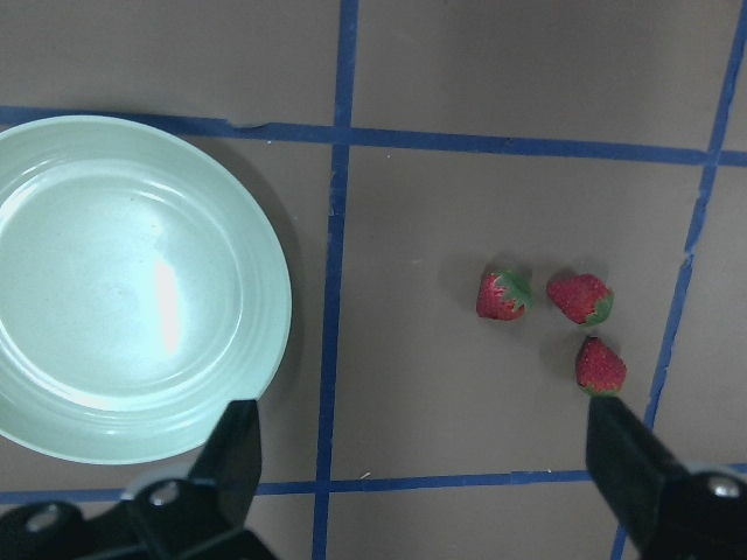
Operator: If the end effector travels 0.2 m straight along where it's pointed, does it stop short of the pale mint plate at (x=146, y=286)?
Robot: no
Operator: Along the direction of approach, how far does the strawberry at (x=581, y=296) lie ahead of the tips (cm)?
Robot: 17.8 cm
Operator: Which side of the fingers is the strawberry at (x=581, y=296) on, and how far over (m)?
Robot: right: 0.106 m
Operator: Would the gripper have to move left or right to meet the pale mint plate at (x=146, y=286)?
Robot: left
